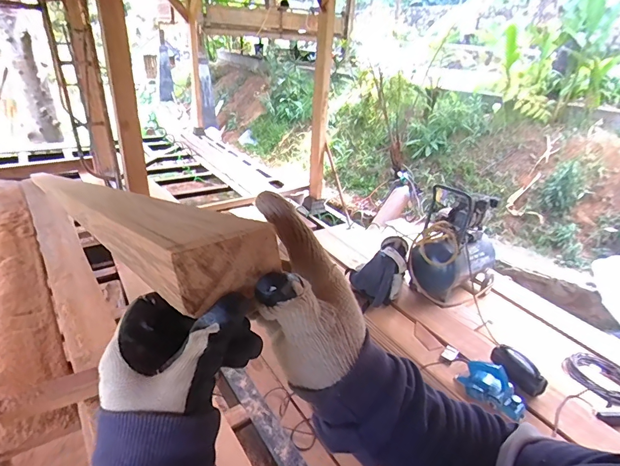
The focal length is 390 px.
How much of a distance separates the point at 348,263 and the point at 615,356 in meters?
1.513

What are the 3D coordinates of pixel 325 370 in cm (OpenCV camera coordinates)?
(1.1, 9.8, 27.7)

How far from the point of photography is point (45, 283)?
151.8 cm

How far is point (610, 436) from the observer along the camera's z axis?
4.794 ft

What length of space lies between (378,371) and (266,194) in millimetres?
165

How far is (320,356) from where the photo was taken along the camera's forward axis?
272mm

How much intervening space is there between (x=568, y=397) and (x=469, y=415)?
1658mm

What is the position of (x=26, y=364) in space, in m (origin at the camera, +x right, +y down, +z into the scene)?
(-0.825, 0.382, 1.125)

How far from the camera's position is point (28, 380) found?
104.5 centimetres

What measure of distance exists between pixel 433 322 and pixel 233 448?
1.100 meters

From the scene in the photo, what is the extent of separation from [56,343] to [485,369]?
1.562 meters

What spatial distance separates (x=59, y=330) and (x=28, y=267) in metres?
0.554

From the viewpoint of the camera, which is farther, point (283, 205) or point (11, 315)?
point (11, 315)

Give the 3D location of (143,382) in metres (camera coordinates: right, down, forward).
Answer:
(-0.098, 0.088, 0.228)

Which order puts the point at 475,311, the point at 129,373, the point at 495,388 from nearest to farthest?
the point at 129,373 < the point at 495,388 < the point at 475,311

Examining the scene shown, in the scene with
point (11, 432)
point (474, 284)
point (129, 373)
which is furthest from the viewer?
point (474, 284)

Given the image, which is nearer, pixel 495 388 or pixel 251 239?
pixel 251 239

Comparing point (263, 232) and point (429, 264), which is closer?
point (263, 232)

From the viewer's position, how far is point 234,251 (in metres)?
0.239

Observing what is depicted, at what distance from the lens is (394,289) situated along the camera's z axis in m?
2.088

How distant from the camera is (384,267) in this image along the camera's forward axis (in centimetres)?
199.0

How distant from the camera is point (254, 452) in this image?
1.735m

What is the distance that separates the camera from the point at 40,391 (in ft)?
3.173
